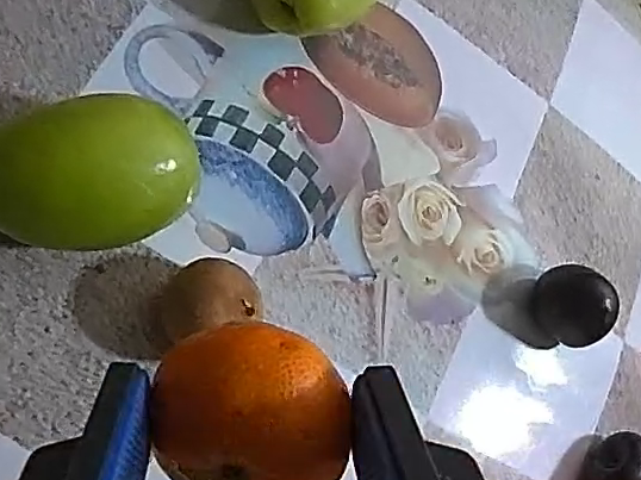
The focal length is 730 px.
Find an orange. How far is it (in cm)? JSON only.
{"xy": [246, 403], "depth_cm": 11.3}
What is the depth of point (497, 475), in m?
0.207
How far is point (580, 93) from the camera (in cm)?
25.9
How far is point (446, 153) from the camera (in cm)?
23.2
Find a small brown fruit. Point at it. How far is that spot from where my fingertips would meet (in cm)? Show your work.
Where the fingertips would meet: pixel (241, 381), depth ≈ 13.1 cm
Small brown fruit: pixel (206, 295), depth ≈ 17.1 cm
Ahead = object depth - fingertip depth = 17.1 - 13.1 = 4.0 cm
Right of the fingertips ≈ -0.8 cm
Down from the fingertips ≈ -1.0 cm
Total distance = sqrt(ahead^2 + right^2 + down^2) = sqrt(4.0^2 + (-0.8)^2 + (-1.0)^2) = 4.2 cm
